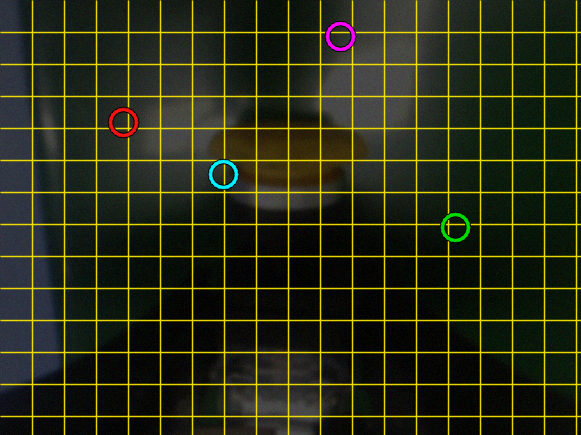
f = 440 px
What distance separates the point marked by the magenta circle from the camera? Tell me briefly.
Estimated at 11.8 centimetres.
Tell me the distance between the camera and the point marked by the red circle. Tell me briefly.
The depth is 12.5 centimetres.
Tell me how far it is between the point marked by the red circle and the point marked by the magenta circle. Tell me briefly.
Roughly 6.4 centimetres in a straight line.
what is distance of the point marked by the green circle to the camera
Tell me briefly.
That's 13.2 centimetres.
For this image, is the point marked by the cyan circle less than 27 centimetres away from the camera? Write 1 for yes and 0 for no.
1
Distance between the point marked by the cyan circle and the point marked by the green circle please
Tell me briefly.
7.0 centimetres
